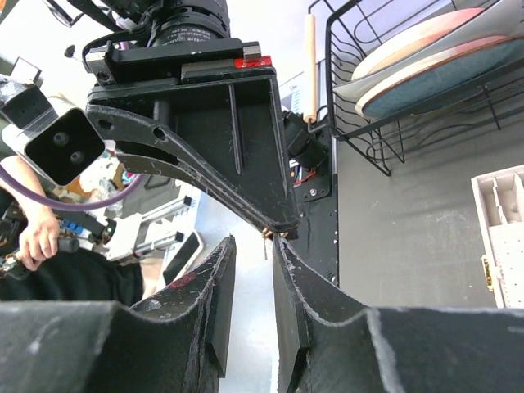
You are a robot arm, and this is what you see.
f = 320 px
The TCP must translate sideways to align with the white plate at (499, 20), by 25.0 centimetres to the right.
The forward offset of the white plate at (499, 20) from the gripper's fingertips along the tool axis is 27.2 centimetres.
